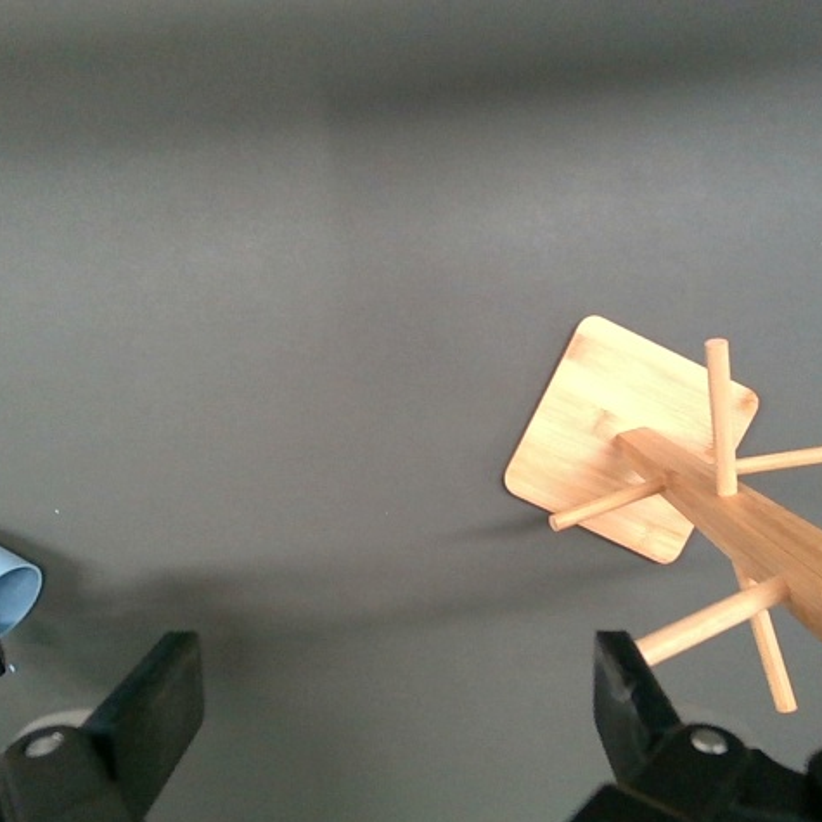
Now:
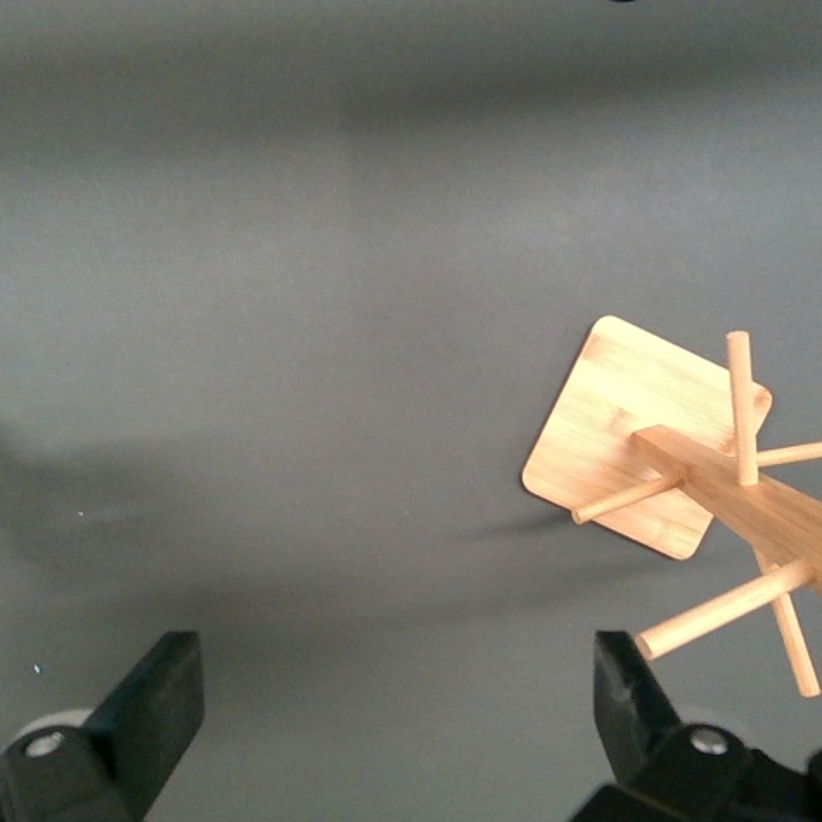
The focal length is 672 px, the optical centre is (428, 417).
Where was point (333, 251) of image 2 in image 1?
[313, 247]
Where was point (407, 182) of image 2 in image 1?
[390, 177]
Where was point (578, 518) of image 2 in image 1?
[556, 525]
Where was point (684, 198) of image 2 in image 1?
[672, 196]
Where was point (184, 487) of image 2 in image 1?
[161, 485]
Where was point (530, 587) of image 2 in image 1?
[511, 590]
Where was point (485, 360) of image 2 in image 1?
[468, 360]
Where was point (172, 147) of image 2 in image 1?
[149, 139]
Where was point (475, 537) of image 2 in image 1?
[456, 539]
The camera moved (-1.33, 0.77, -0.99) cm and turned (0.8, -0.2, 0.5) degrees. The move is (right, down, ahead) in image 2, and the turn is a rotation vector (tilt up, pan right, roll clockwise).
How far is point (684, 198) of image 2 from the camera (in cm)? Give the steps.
Match in image 1: (672, 196)
Lens distortion: small
With the camera's turn undone = (672, 196) rotated by (-0.8, 0.2, -0.5) degrees = (672, 204)
Parallax in x = 672 - 684 = -12 px
Pixels from centre = 672 - 428 = 244 px
Depth = (focal length · move right - pixels from centre · move ahead) / parallax = (672 · (-1.33) - 244 · (-0.99)) / (-12) = (-893.76 - (-241.56)) / (-12) = -652.2 / (-12) = 54.4 cm
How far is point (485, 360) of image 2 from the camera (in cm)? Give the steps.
Match in image 1: (468, 360)
Lens distortion: small
With the camera's turn undone = (468, 360) rotated by (-0.8, 0.2, -0.5) degrees = (470, 369)
Parallax in x = 470 - 485 = -15 px
Pixels from centre = 470 - 428 = 42 px
Depth = (focal length · move right - pixels from centre · move ahead) / parallax = (672 · (-1.33) - 42 · (-0.99)) / (-15) = (-893.76 - (-41.58)) / (-15) = -852.18 / (-15) = 56.8 cm
